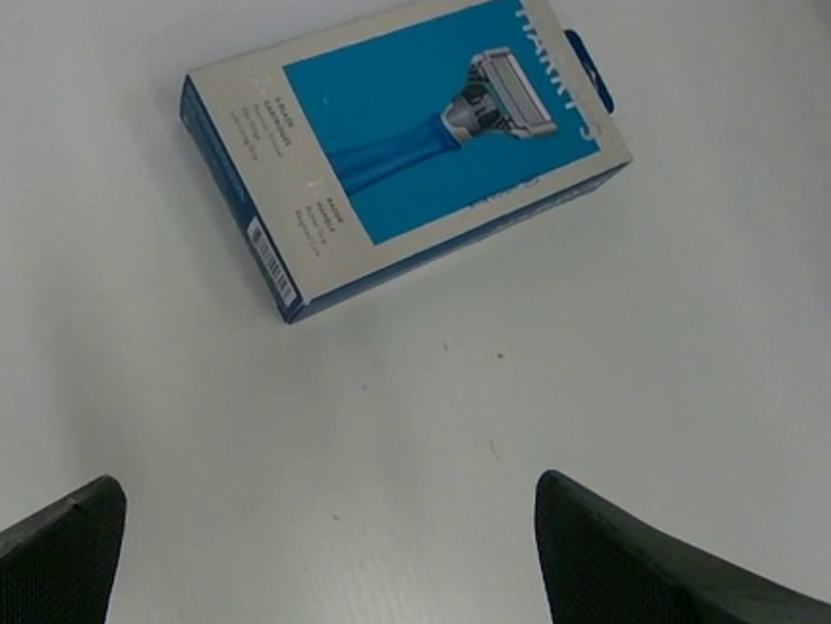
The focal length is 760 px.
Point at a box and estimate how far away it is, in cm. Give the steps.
Pixel: (368, 145)
Endpoints: (357, 20), (457, 246)
Apparent span = √((457 - 357)² + (246 - 20)²) = 247 px
Physical span ≈ 11.3 cm
Depth = focal length · physical span / apparent span = 760 · 11.3 / 247 = 34.8 cm
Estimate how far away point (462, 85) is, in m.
0.35
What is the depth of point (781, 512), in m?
0.40
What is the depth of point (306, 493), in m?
0.33
